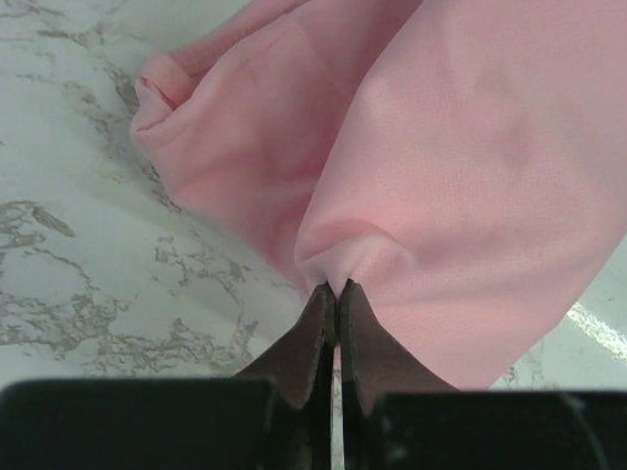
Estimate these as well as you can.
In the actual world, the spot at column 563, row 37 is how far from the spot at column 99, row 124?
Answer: roughly 7.6 in
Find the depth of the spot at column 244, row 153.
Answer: roughly 8.2 in
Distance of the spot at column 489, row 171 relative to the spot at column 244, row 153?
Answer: roughly 4.0 in
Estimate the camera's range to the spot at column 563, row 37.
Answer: roughly 7.2 in
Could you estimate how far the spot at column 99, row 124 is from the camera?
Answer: roughly 8.1 in
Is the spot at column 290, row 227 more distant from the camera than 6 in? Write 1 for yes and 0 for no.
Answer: 1
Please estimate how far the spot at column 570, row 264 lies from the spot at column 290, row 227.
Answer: roughly 4.6 in
